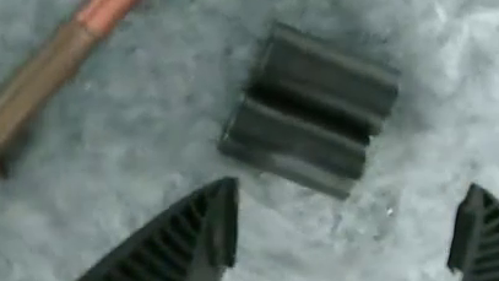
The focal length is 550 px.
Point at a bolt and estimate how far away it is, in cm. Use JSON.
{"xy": [48, 73], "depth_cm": 13.0}
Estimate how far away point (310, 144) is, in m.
0.131
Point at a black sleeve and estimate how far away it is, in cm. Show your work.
Pixel: (310, 109)
Endpoints: (284, 177), (336, 47)
Apparent span = √((336 - 284)² + (177 - 47)²) = 140 px
Actual span ≈ 3.4 cm
Depth = focal length · actual span / apparent span = 550 · 3.4 / 140 = 13.4 cm
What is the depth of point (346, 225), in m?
0.142
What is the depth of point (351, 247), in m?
0.141
